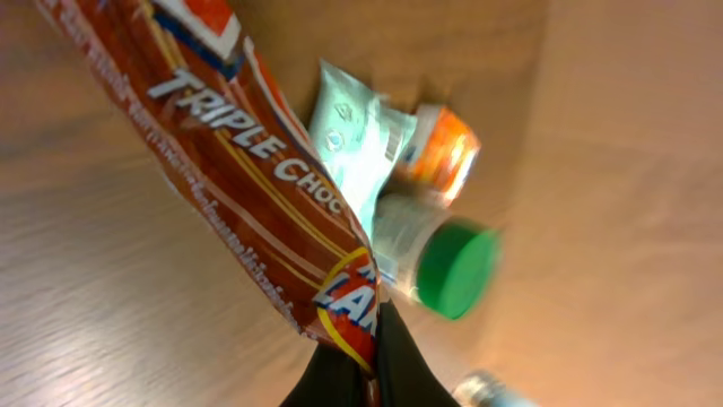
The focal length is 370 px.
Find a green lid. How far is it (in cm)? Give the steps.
Pixel: (458, 261)
Endpoints: (439, 312), (472, 225)
Size in the image = sqrt((472 - 439)^2 + (312 - 225)^2) = 93 px
Real size: about 5.6 cm
Distance = focal length * real size / size in the image = 370 * 5.6 / 93 = 22.3 cm
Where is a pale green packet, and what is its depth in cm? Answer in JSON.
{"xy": [359, 130], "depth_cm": 20.5}
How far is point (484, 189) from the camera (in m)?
0.391
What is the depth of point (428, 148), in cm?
25.6
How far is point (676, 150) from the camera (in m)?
0.323
